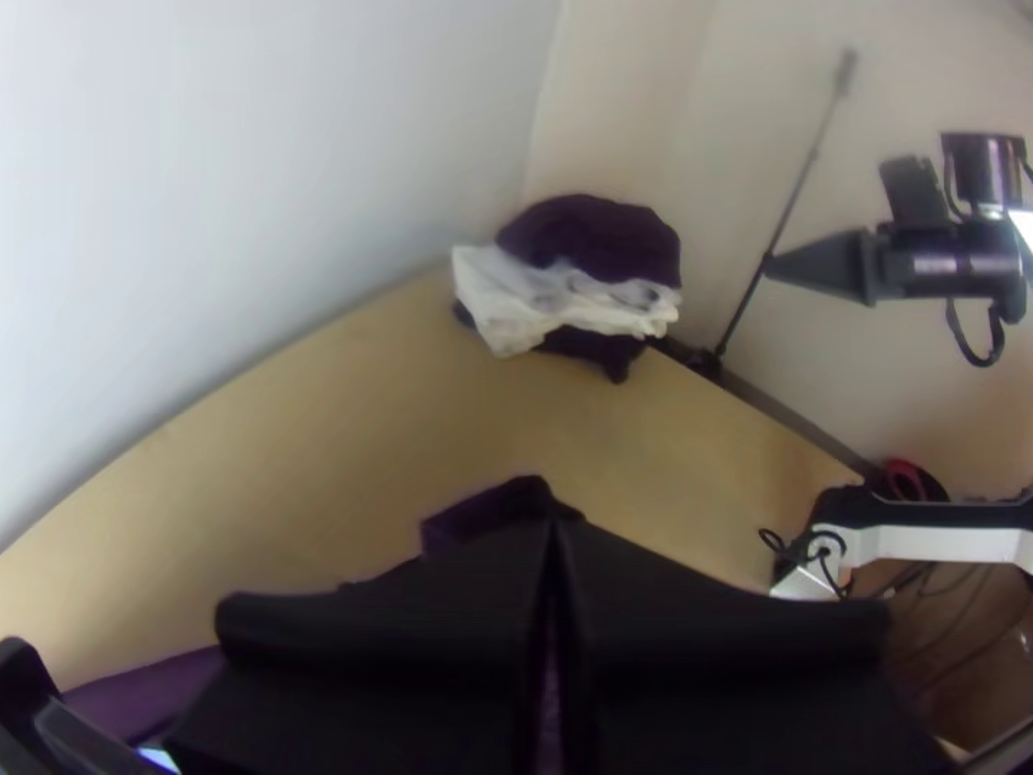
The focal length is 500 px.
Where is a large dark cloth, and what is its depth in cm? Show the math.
Location: (601, 233)
Edges: (512, 220), (679, 256)
Apparent span = √((679 − 512)² + (256 − 220)²) = 171 px
True span ≈ 22.1 cm
Distance = focal length × true span ÷ apparent span = 500 × 22.1 ÷ 171 = 64.6 cm
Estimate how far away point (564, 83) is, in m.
0.93
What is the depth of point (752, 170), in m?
1.53
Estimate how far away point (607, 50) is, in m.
0.98
